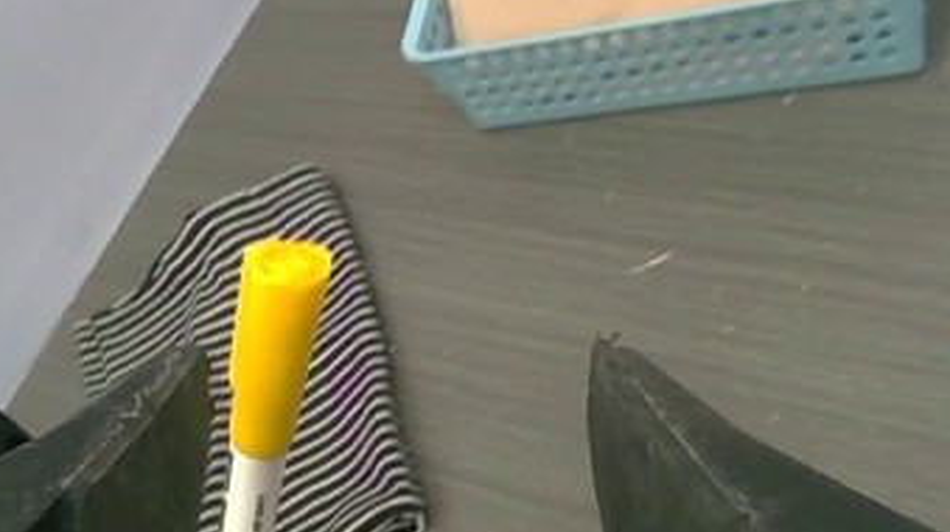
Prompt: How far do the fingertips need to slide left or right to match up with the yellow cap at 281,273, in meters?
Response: Approximately 0.016 meters left.

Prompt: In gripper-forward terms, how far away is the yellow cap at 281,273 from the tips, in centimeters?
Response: Still 1.8 centimeters.

